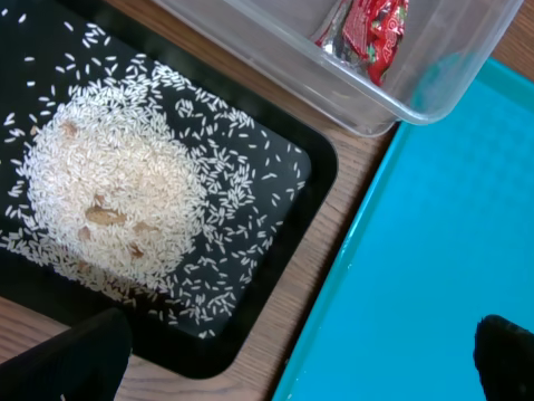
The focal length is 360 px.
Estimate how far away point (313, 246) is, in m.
0.289
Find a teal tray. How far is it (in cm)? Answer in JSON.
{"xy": [505, 228], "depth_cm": 31.3}
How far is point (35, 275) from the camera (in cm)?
24.9
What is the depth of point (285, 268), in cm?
28.6
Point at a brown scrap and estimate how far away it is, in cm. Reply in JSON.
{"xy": [100, 216], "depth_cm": 25.5}
